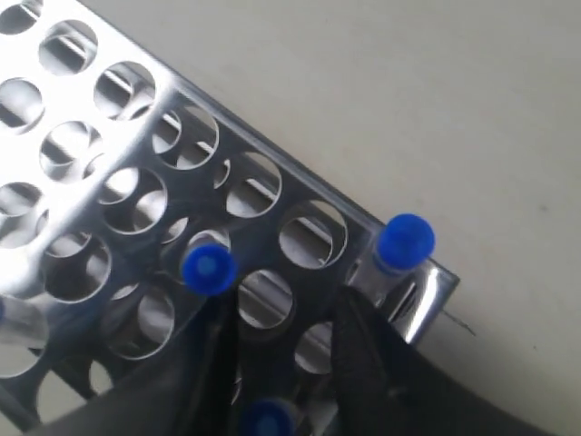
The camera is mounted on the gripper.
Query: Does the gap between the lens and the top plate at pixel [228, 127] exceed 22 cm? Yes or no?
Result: no
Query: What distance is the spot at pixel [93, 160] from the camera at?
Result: 14.7 cm
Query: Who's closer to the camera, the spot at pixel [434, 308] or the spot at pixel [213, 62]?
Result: the spot at pixel [434, 308]
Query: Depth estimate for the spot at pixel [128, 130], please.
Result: 14.7 cm
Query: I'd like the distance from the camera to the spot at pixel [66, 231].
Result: 14.0 cm
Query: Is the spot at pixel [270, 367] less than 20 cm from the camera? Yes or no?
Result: yes
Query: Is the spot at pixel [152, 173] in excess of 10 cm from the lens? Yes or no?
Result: yes
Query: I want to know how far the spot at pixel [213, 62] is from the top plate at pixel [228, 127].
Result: 11.8 cm
